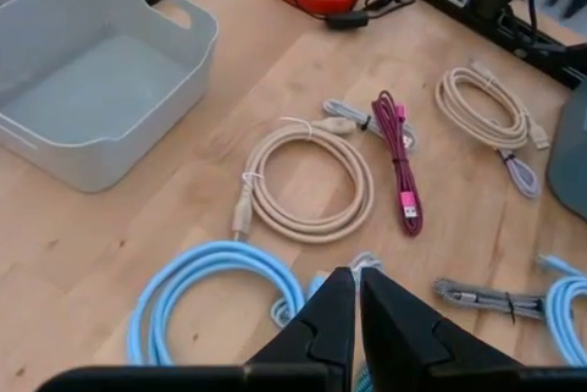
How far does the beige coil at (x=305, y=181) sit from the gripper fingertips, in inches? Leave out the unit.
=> 12.4
